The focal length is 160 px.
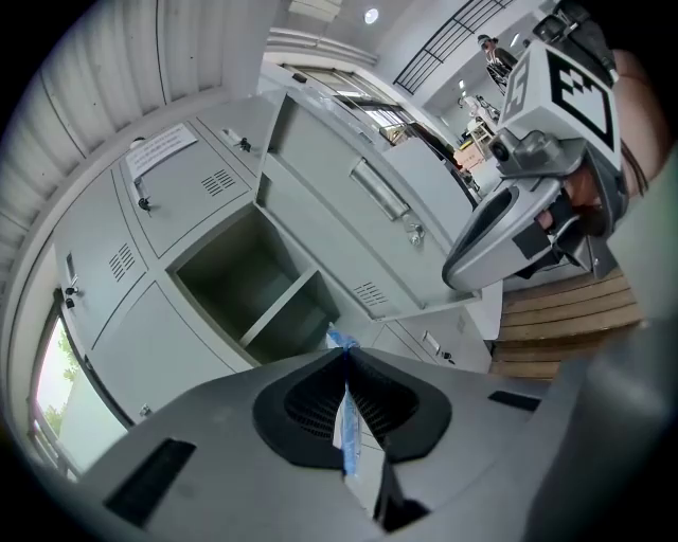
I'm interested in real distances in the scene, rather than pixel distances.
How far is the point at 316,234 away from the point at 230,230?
0.714 ft

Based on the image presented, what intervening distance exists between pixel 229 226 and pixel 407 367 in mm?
405

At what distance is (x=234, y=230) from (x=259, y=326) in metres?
0.244

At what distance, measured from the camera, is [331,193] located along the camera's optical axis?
238mm

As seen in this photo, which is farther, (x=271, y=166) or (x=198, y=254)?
(x=198, y=254)

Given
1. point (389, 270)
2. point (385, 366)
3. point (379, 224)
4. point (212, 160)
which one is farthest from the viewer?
point (212, 160)

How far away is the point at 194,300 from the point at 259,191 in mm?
261

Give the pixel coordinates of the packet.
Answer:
[345,423]

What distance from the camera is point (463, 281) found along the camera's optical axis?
0.101m

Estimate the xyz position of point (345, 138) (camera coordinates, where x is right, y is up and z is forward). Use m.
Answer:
(0.005, 0.162, 0.164)

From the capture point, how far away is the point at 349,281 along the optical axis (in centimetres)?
36.0

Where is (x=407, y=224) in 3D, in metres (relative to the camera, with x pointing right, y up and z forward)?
(0.084, 0.058, 0.192)

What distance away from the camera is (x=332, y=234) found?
0.278 meters

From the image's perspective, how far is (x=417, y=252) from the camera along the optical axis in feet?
0.735

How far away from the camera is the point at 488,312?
55.2 cm

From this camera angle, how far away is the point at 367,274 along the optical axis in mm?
297

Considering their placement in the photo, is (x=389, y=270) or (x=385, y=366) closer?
(x=385, y=366)

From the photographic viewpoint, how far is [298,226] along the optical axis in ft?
1.084
